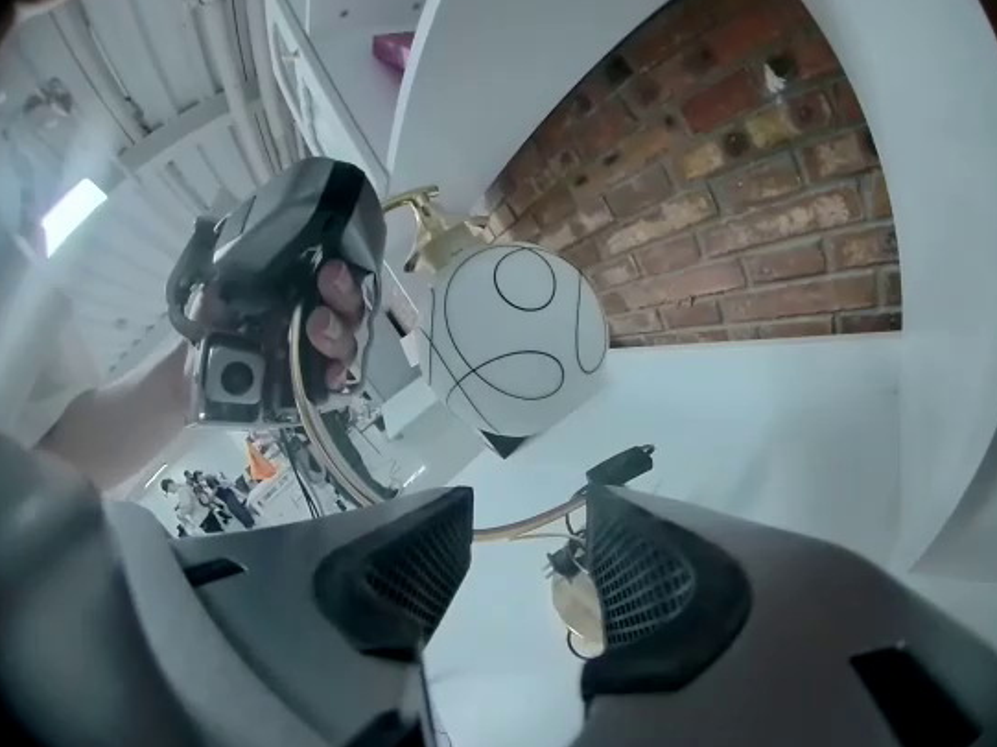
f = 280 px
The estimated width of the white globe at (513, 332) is 10.9 cm.
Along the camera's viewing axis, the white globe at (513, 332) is 14.1 cm out.
